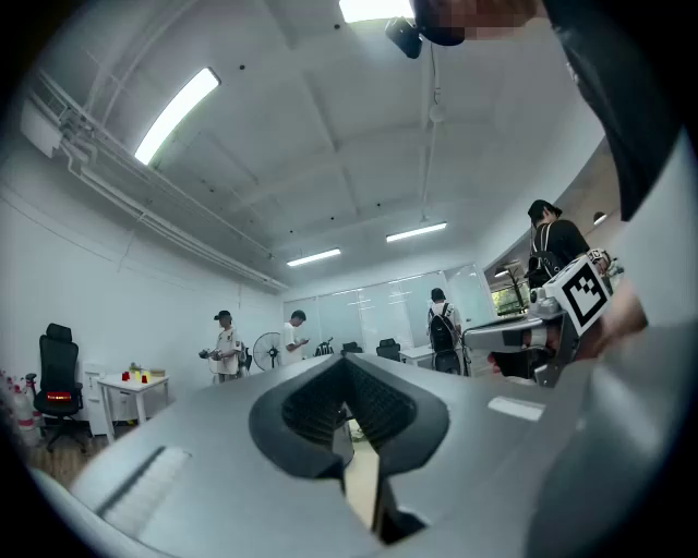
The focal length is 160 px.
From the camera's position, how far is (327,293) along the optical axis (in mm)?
4514

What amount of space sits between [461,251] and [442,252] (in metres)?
0.57

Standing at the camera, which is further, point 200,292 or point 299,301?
point 299,301

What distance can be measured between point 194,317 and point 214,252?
124.7cm

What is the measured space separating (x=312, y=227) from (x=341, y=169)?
5.437ft

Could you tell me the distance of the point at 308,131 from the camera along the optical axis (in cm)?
189.8

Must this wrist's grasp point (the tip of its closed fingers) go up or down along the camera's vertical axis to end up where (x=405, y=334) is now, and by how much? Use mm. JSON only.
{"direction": "down", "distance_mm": 1326}

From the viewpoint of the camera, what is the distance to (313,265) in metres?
4.92

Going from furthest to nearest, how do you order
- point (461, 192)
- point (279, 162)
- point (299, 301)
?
point (299, 301) > point (461, 192) > point (279, 162)

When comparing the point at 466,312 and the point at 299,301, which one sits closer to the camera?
the point at 466,312

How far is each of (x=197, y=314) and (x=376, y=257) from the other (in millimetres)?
4323

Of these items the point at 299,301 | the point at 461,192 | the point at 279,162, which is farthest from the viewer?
the point at 299,301

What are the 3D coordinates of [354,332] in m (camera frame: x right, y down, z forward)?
(0.241, 1.412, 4.005)

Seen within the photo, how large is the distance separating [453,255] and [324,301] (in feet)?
12.23

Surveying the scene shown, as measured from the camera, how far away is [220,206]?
8.967ft

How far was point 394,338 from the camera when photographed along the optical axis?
3.75m

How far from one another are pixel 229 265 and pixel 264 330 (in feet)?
6.47

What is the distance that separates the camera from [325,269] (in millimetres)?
4768

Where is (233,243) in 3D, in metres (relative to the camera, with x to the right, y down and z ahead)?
(-2.688, -0.811, 3.485)

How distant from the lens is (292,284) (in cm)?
488.9

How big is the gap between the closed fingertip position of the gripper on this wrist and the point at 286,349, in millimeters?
2524

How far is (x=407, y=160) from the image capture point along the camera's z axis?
2.54 meters

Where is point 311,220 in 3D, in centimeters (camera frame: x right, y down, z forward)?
(-80.2, -133.4, 371.6)

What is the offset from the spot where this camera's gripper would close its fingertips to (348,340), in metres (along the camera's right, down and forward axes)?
(0.068, 1.553, 3.869)

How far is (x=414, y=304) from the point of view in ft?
12.68

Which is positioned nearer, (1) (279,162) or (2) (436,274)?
(1) (279,162)

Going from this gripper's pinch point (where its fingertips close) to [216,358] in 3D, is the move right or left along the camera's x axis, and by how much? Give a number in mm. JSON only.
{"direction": "left", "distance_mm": 1836}
